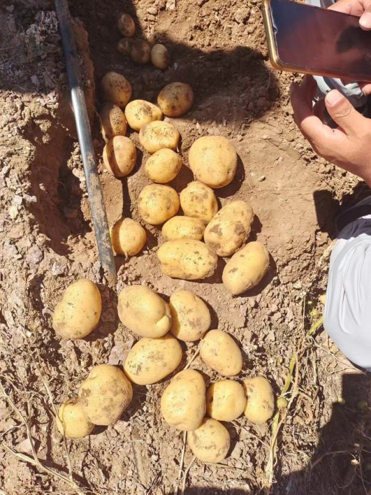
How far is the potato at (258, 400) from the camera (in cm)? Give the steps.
Edge pixels: (258, 376), (259, 424)
Actual span ≈ 8.3 cm
Span in pixels = √((259 − 258)² + (424 − 376)²) = 48 px
Focal length ≈ 430 px
Depth = focal length × actual span / span in pixels = 430 × 8.3 / 48 = 74.4 cm
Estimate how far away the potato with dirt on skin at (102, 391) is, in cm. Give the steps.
Edge pixels: (104, 364), (104, 426)
Actual span ≈ 9.9 cm
Span in pixels = 426 − 364 = 62 px
Depth = focal length × actual span / span in pixels = 430 × 9.9 / 62 = 68.7 cm
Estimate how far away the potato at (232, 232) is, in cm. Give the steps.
Edge pixels: (251, 207), (211, 248)
Actual span ≈ 10.3 cm
Span in pixels = √((251 − 211)² + (248 − 207)²) = 57 px
Depth = focal length × actual span / span in pixels = 430 × 10.3 / 57 = 77.7 cm
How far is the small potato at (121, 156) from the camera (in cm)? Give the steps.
Edge pixels: (119, 135), (119, 177)
Actual span ≈ 7.9 cm
Span in pixels = 177 − 135 = 42 px
Depth = focal length × actual span / span in pixels = 430 × 7.9 / 42 = 80.9 cm
